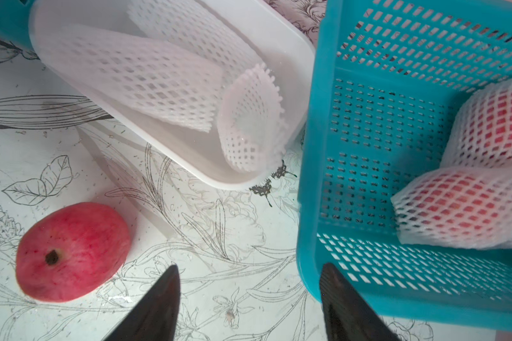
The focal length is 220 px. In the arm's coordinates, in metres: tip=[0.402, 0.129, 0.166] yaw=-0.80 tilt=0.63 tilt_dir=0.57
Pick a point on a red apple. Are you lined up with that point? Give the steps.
Red apple: pixel (73, 250)
Going straight down, the gripper lands at: (231, 224)
Error right in the picture ≈ -0.124 m
Error up in the picture ≈ -0.007 m
Picture right, in the arm's axes = (cos(yaw), sin(yaw)) = (cos(-0.80), sin(-0.80)) = (0.697, -0.717)
Picture up, in the arm's axes = (-sin(yaw), cos(yaw)) = (0.717, 0.697)
Move = error right × picture right + error up × picture up = -0.124 × (0.697, -0.717) + (-0.007) × (0.717, 0.697) = (-0.091, 0.084) m
Goal = tip + move = (0.402, 0.129) + (-0.091, 0.084) = (0.311, 0.213) m
Distance to move = √((-0.091)² + 0.084²) = 0.124 m
Lined up (within 0.02 m)? 0.124 ≥ 0.02, so no
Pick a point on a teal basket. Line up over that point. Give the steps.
Teal basket: pixel (419, 40)
Going straight down, the gripper lands at: (231, 224)
Error right in the picture ≈ 0.194 m
Error up in the picture ≈ 0.187 m
Picture right, in the arm's axes = (cos(yaw), sin(yaw)) = (cos(-0.80), sin(-0.80)) = (0.697, -0.717)
Picture up, in the arm's axes = (-sin(yaw), cos(yaw)) = (0.717, 0.697)
Move = error right × picture right + error up × picture up = 0.194 × (0.697, -0.717) + 0.187 × (0.717, 0.697) = (0.269, -0.009) m
Goal = tip + move = (0.402, 0.129) + (0.269, -0.009) = (0.671, 0.120) m
Distance to move = √(0.269² + (-0.009)²) = 0.269 m
Already lined up (within 0.02 m)? 0.269 ≥ 0.02, so no
